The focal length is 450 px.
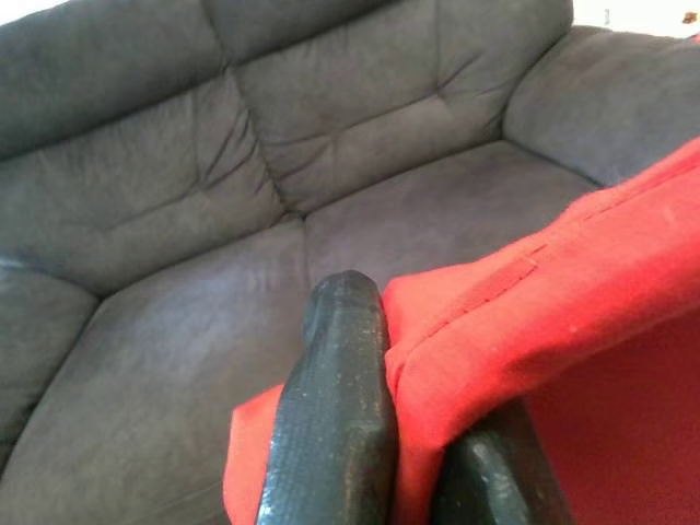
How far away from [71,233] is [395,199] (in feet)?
2.12

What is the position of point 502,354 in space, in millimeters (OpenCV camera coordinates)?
(18, 11, 54)

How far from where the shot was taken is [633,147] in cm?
60.0

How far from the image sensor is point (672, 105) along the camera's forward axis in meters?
0.57

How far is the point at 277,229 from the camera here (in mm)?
864

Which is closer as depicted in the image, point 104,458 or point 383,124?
point 104,458

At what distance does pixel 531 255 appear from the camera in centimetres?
6.0

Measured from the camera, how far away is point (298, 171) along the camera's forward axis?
90.6 cm

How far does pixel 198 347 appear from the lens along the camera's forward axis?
2.020 ft

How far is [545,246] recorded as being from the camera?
6.0 cm

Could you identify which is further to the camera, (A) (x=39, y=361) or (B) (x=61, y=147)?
(B) (x=61, y=147)

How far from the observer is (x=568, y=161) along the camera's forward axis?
713mm

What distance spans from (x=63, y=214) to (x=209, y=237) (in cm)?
28.5

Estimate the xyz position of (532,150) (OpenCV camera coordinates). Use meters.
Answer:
(0.330, -0.203, 0.811)

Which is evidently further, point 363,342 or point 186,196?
point 186,196

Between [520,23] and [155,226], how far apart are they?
2.666ft

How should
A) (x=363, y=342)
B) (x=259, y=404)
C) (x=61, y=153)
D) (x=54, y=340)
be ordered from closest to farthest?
1. (x=363, y=342)
2. (x=259, y=404)
3. (x=54, y=340)
4. (x=61, y=153)

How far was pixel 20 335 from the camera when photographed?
0.72 metres

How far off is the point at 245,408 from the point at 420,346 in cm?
5.3

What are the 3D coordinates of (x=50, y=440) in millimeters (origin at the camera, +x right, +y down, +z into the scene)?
(-399, 238, 585)

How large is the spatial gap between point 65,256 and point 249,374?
58.1 centimetres

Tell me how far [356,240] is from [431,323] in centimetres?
66.0

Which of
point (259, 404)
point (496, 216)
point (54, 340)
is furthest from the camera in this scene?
point (54, 340)
